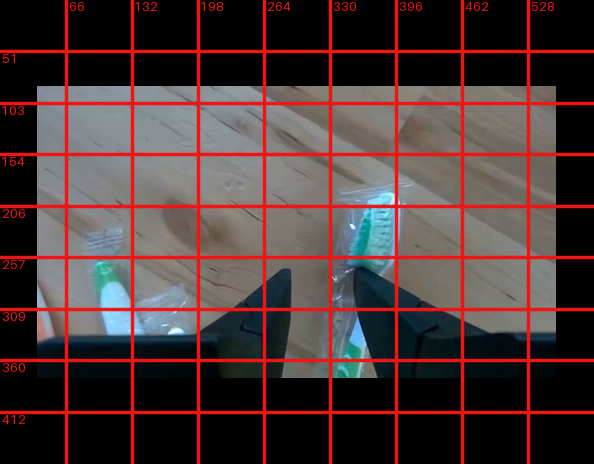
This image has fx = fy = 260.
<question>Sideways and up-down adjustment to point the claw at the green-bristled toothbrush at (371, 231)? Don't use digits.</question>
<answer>Right seventeen millimetres / up nineteen millimetres</answer>
